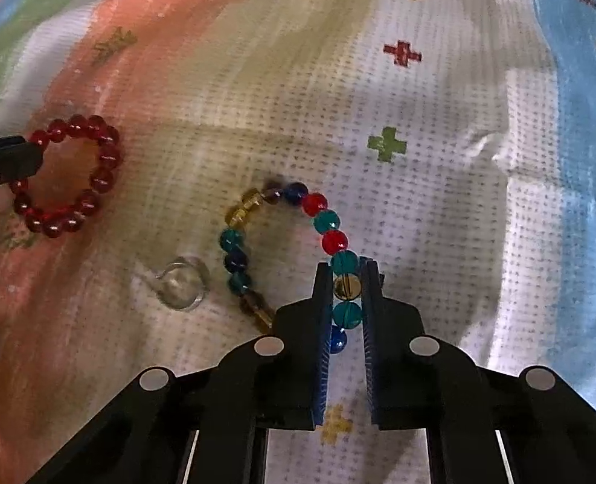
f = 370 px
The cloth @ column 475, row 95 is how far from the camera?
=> ~0.152 m.
